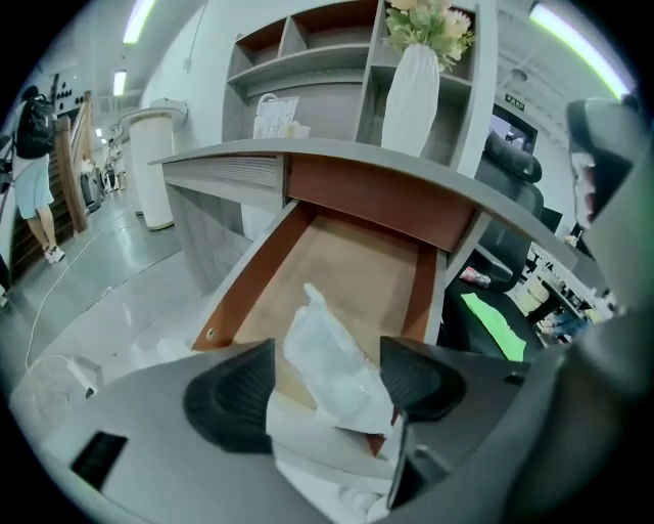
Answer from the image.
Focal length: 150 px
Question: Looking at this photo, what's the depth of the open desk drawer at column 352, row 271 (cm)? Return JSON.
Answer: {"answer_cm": 19.6}

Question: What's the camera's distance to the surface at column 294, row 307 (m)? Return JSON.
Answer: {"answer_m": 0.174}

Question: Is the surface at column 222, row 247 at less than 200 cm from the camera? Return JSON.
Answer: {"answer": true}

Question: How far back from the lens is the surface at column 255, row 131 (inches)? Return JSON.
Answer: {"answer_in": 16.6}

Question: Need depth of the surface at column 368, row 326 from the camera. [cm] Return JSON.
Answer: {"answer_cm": 15.9}

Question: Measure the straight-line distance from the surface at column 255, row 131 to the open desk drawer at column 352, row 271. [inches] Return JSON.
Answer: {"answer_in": 23.5}

